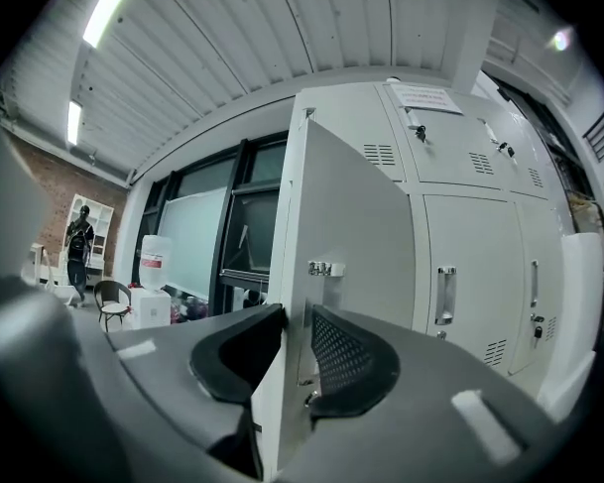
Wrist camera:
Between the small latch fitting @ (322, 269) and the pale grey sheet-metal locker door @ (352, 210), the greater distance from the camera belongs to the pale grey sheet-metal locker door.
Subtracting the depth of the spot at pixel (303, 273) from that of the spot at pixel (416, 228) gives 140 mm.
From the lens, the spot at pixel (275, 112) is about 1182 mm away.
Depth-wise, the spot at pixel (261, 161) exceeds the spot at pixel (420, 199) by 1348 mm.
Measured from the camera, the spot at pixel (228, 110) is 1258 mm away.
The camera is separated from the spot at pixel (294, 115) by 403 mm.
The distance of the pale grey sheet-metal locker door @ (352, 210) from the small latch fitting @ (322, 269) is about 64 mm.
